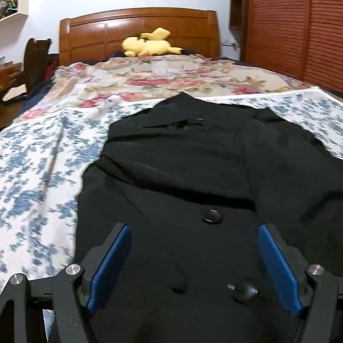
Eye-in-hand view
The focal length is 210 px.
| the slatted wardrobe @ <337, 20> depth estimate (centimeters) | 58.8 |
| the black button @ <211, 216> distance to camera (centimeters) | 23.2 |
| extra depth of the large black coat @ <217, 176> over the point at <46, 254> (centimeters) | 10.0 |
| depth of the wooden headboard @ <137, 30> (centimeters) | 145.0 |
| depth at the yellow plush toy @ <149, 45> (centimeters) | 138.8 |
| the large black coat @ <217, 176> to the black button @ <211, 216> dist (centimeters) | 7.2 |
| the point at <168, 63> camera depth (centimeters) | 130.2 |
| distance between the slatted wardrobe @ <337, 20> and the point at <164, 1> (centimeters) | 138.6 |
